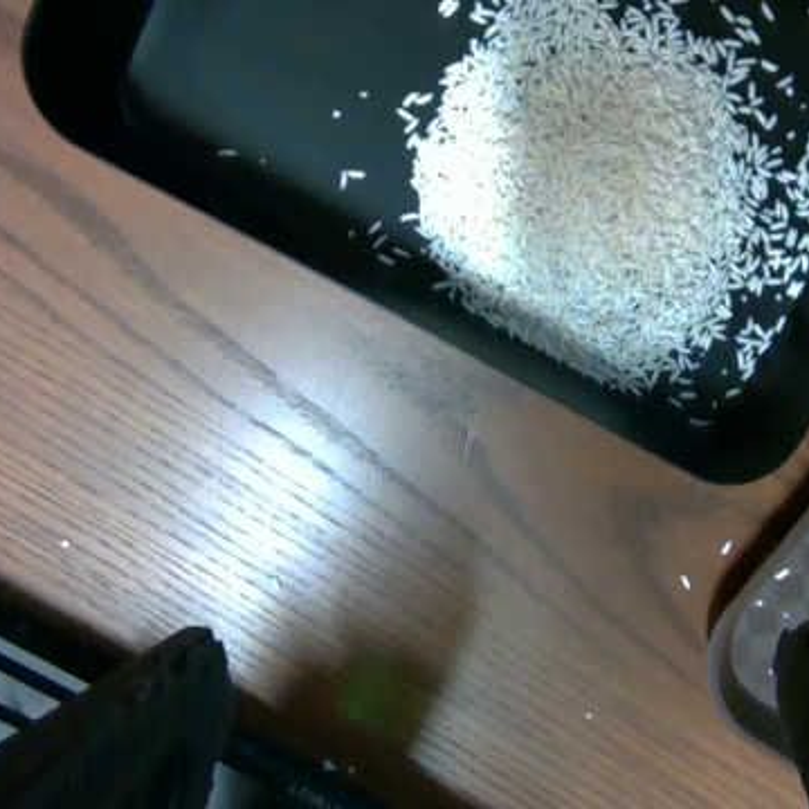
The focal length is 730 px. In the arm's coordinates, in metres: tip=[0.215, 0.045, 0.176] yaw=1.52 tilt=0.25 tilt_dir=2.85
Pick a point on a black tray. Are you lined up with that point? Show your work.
Black tray: at (165, 77)
Spot straight below the gripper: (465, 387)
Gap right in the picture ≈ -0.104 m
Gap up in the picture ≈ 0.109 m
Picture right, in the arm's axes = (cos(yaw), sin(yaw)) = (cos(1.52), sin(1.52)) = (0.051, 0.999)
Picture up, in the arm's axes = (-sin(yaw), cos(yaw)) = (-0.999, 0.051)
Move = gap right × picture right + gap up × picture up = -0.104 × (0.051, 0.999) + 0.109 × (-0.999, 0.051) = (-0.114, -0.098) m
Target = tip + move = (0.215, 0.045) + (-0.114, -0.098) = (0.101, -0.053) m
Length of the move = √((-0.114)² + (-0.098)²) = 0.150 m
Lined up (within 0.02 m)? 0.150 ≥ 0.02, so no
